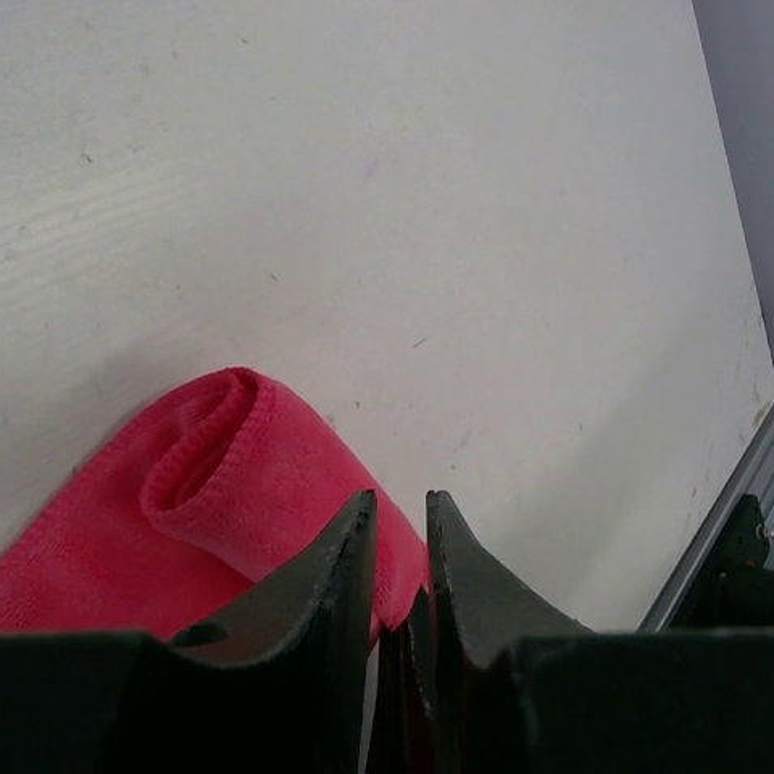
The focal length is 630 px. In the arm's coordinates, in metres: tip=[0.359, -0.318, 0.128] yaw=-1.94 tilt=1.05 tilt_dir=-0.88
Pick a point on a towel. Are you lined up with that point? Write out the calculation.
Towel: at (228, 474)
Spot straight below the gripper: (269, 470)
Error right in the picture ≈ -0.013 m
Error up in the picture ≈ 0.000 m
Picture right, in the arm's axes = (cos(yaw), sin(yaw)) = (cos(-1.94), sin(-1.94)) = (-0.361, -0.933)
Picture up, in the arm's axes = (-sin(yaw), cos(yaw)) = (0.933, -0.361)
Move = error right × picture right + error up × picture up = -0.013 × (-0.361, -0.933) + 0.000 × (0.933, -0.361) = (0.005, 0.012) m
Target = tip + move = (0.359, -0.318) + (0.005, 0.012) = (0.364, -0.306) m
Length of the move = √(0.005² + 0.012²) = 0.013 m
Lined up (within 0.02 m)? 0.013 < 0.02, so yes
